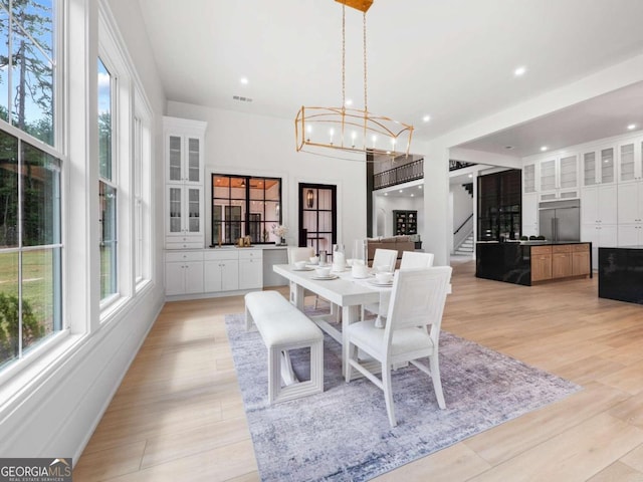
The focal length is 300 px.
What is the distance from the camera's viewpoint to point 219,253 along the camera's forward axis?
16.7 ft

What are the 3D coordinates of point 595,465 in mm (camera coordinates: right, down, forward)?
(1320, 1083, 1429)

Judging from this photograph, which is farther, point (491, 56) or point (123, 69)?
point (491, 56)

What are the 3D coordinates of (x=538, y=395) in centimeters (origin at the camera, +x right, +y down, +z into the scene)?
(149, 106, 204)

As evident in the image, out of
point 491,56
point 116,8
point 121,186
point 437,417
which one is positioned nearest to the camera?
point 437,417

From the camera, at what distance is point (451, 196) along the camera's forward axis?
13.7m

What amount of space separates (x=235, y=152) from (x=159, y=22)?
2.58 metres

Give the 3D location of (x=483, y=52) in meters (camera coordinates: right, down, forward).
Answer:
(2.10, -2.44, 3.84)

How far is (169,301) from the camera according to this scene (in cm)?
479

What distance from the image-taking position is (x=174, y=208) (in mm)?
4945

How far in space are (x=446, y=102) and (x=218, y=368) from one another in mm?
5537

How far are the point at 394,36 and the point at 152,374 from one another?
4.31 meters

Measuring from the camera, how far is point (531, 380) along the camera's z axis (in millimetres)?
2240

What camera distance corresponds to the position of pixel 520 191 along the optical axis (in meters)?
9.51

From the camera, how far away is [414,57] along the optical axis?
3.97 meters

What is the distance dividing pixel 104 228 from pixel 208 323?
5.77 ft

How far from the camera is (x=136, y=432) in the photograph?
1.68 m

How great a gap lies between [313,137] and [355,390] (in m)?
5.60

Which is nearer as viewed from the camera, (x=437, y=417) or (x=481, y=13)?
(x=437, y=417)

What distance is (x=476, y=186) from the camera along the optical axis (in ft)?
35.6

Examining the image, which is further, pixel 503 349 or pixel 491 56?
pixel 491 56

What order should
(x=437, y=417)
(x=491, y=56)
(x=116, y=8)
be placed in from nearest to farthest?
(x=437, y=417), (x=116, y=8), (x=491, y=56)

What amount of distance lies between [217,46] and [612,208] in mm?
9380
